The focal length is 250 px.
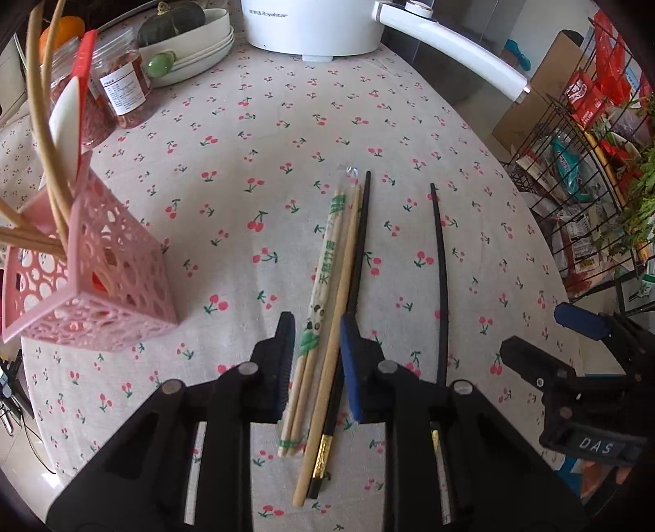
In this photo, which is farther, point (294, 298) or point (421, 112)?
point (421, 112)

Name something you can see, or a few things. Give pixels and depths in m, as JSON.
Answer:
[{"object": "cherry tablecloth", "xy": [254, 135], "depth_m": 0.209}]

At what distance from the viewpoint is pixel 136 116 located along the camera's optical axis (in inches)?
7.80

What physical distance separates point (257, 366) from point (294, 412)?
0.074 meters

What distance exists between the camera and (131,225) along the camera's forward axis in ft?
0.395

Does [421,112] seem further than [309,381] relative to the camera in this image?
Yes

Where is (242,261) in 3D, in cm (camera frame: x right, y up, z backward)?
(-5.0, -0.3, -16.6)

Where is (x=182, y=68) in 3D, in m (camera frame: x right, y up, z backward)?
(-0.163, 0.230, -0.209)

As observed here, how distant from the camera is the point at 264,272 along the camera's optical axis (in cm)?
16.4

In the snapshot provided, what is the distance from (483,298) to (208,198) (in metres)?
0.232

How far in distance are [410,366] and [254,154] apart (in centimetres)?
20.5

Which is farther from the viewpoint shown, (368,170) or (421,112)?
(421,112)

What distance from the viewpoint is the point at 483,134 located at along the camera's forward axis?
72.9 cm

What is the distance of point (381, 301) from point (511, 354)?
9.3 cm

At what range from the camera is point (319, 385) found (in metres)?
0.137

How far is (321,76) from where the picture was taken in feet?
0.835

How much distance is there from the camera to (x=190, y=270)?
160 millimetres

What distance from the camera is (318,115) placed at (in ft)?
0.739
